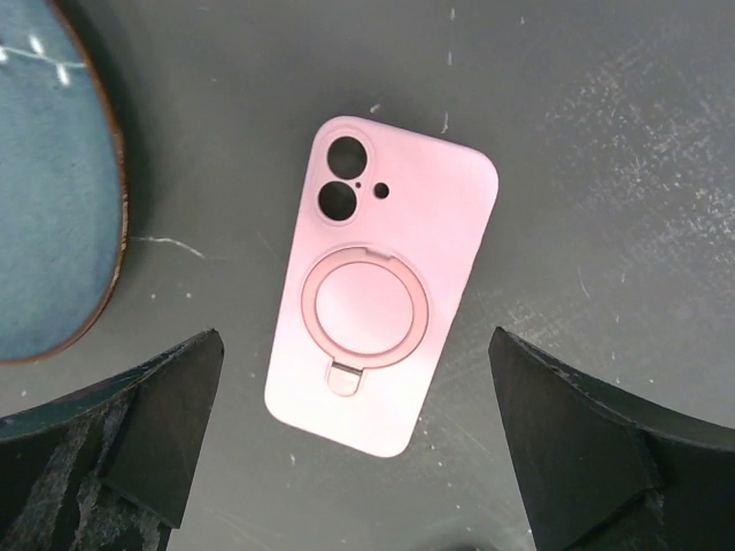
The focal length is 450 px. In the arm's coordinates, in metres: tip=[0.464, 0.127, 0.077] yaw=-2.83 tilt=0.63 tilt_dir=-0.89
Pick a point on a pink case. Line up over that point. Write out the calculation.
Pink case: at (376, 280)
Going straight down, the gripper lands at: (386, 295)
Offset right in the image ≈ -0.005 m
Offset up in the image ≈ 0.007 m
Image right, in the arm's axes = (cos(yaw), sin(yaw)) = (cos(-2.83), sin(-2.83)) = (-0.952, -0.307)
Image up, in the arm's axes = (-sin(yaw), cos(yaw)) = (0.307, -0.952)
Move = offset right × image right + offset up × image up = -0.005 × (-0.952, -0.307) + 0.007 × (0.307, -0.952) = (0.007, -0.005) m
Goal = tip + move = (0.464, 0.127) + (0.007, -0.005) = (0.471, 0.122) m
Length of the move = √(0.007² + (-0.005)²) = 0.009 m
Lined up before the move (within 0.02 m)? 0.009 < 0.02, so yes
